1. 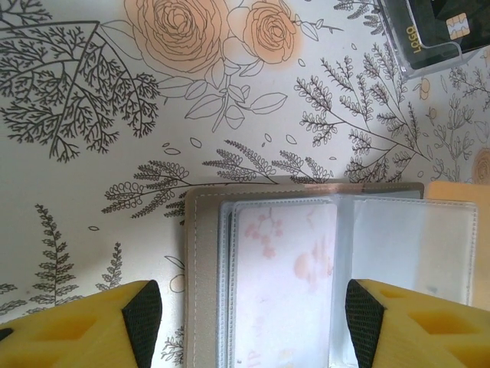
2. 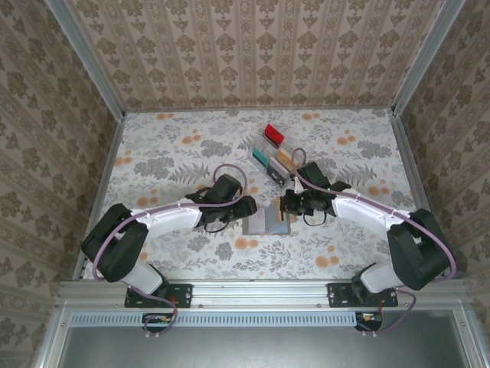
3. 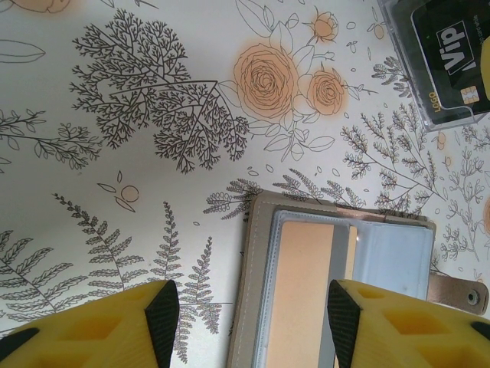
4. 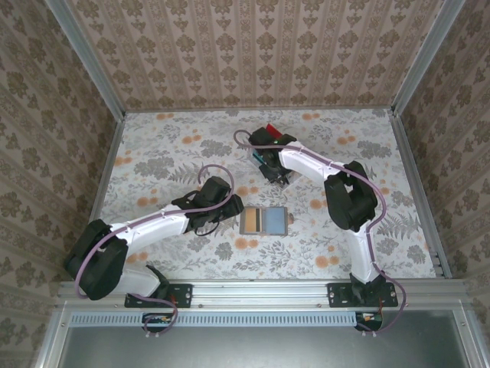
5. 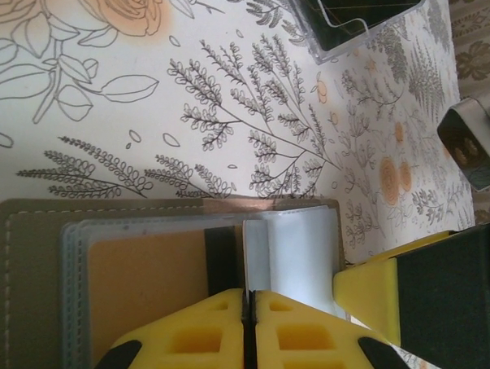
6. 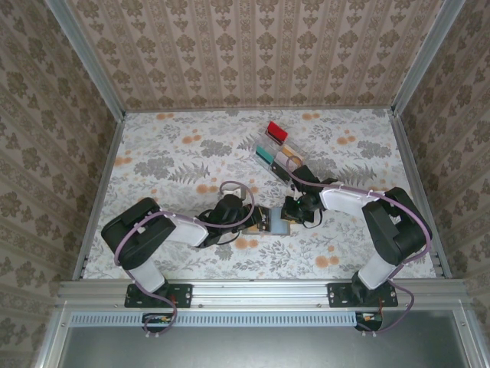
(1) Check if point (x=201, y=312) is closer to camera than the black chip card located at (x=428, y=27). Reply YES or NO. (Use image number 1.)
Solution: YES.
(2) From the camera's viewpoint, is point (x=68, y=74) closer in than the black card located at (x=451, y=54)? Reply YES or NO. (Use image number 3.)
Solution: YES.
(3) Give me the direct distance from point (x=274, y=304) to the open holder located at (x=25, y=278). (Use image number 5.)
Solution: ~60 millimetres
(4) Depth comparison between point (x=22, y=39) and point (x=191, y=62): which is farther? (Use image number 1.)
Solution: Point (x=191, y=62) is more distant.
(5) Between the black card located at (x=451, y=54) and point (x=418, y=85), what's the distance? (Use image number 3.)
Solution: About 29 millimetres.
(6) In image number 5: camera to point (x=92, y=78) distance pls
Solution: 92 millimetres, roughly.
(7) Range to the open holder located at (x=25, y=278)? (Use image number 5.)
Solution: The camera is 73 millimetres from the open holder located at (x=25, y=278).
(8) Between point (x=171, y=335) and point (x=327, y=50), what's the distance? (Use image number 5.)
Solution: ~172 millimetres
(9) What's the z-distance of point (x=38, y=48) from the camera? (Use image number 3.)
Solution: 114 millimetres, roughly.
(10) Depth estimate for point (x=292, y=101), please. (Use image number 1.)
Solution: Roughly 142 millimetres.
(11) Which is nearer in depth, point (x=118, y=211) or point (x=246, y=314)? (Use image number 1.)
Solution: Point (x=118, y=211) is closest.
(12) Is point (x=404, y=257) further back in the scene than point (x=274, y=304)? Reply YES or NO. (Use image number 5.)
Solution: YES.
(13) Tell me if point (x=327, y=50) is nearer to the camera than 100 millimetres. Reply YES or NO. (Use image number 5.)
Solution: NO.
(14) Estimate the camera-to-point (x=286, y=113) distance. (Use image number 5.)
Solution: Point (x=286, y=113) sits about 160 millimetres away.
